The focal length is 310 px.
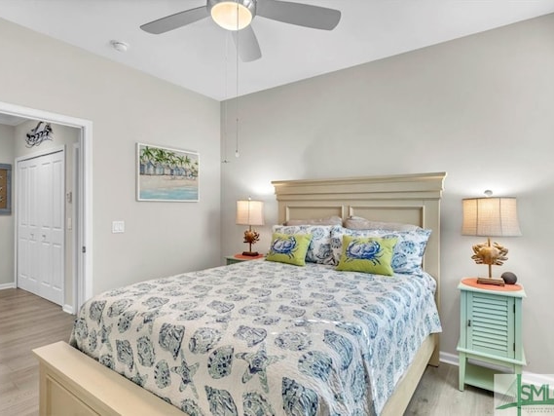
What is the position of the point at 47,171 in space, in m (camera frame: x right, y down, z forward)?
(-3.26, -0.51, 4.51)

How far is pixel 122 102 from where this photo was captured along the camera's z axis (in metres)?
3.31

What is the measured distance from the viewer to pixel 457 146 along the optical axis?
2686mm

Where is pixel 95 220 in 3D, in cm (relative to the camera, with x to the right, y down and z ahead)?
(-177, 12, 310)

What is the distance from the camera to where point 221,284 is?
6.91 ft

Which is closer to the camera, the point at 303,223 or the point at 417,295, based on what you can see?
the point at 417,295

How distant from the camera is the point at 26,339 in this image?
3163 millimetres

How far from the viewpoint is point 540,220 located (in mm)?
2342

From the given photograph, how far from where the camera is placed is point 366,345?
1363mm

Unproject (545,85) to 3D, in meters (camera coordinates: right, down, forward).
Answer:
(2.04, -0.93, 2.34)

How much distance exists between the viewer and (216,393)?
1.18 metres

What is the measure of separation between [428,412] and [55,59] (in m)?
4.04

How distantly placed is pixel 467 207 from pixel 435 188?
0.36 meters

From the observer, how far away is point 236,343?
1225 millimetres

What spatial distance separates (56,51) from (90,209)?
1.44 m

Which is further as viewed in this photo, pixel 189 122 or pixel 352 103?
pixel 189 122

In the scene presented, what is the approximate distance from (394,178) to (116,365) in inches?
100

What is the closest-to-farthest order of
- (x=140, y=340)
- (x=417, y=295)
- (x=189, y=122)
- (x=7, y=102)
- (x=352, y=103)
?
(x=140, y=340) < (x=417, y=295) < (x=7, y=102) < (x=352, y=103) < (x=189, y=122)

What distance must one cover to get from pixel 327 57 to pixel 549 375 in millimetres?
3233

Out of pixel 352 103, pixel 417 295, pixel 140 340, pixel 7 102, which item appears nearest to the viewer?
pixel 140 340

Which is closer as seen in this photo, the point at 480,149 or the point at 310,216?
the point at 480,149

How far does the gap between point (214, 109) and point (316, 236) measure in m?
2.49

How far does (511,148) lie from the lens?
246 cm
